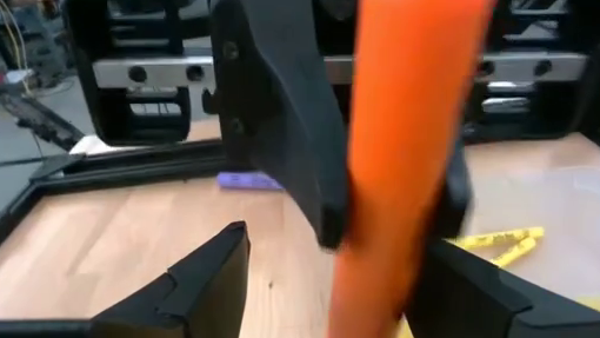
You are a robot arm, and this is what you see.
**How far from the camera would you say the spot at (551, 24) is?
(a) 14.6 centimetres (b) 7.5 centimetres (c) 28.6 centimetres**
a

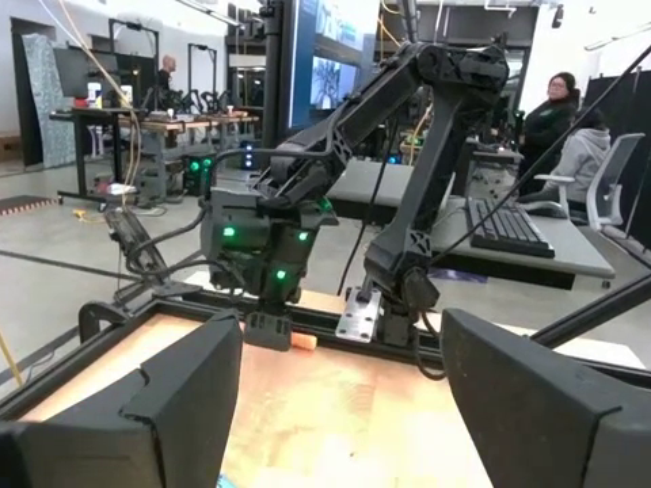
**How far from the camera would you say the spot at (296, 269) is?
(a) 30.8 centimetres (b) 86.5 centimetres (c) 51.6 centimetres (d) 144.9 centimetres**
c

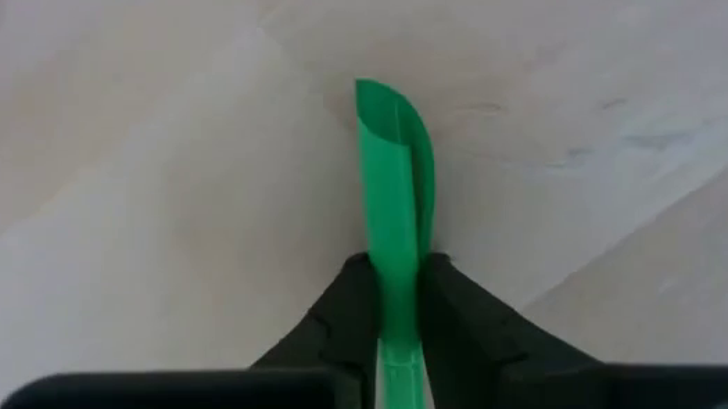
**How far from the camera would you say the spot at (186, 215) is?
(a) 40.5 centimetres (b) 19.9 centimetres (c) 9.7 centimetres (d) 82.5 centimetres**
c

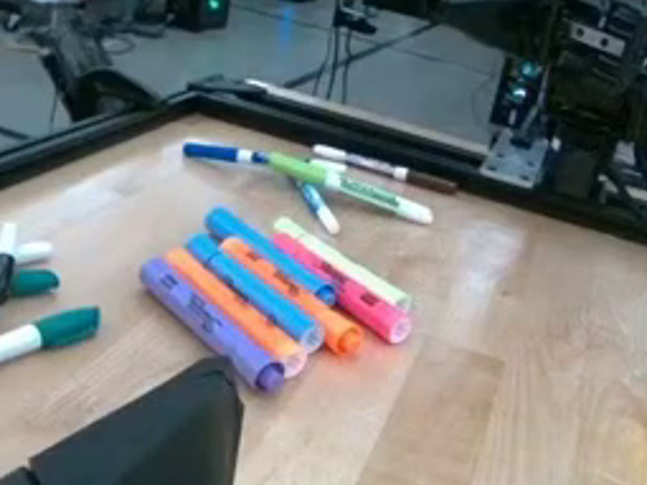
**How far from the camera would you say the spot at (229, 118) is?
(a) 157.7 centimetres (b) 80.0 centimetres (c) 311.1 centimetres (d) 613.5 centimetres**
b

